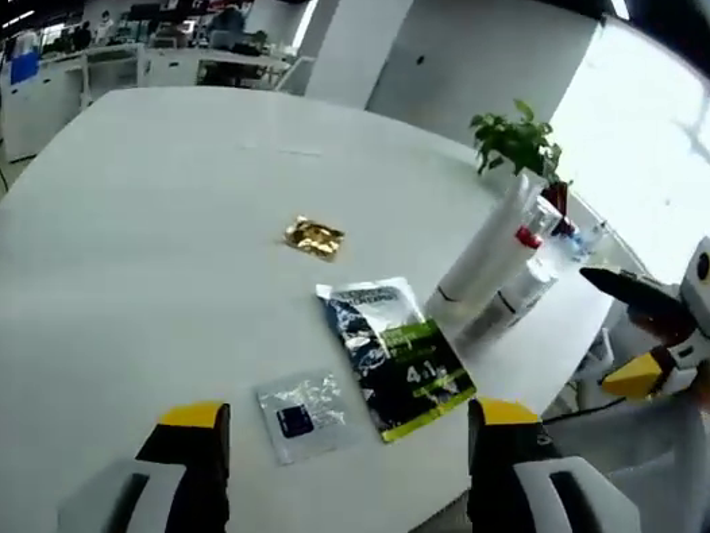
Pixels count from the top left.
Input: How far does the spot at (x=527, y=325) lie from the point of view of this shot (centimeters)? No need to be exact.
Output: ~38 centimeters.
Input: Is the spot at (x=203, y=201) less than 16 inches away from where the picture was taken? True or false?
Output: True.
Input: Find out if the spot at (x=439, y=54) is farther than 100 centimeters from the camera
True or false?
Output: True.
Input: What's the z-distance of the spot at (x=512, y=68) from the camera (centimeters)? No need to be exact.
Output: ~190 centimeters.
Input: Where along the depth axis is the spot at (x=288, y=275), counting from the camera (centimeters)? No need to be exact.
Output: ~28 centimeters.
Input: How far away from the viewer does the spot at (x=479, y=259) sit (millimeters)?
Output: ~258 millimeters.
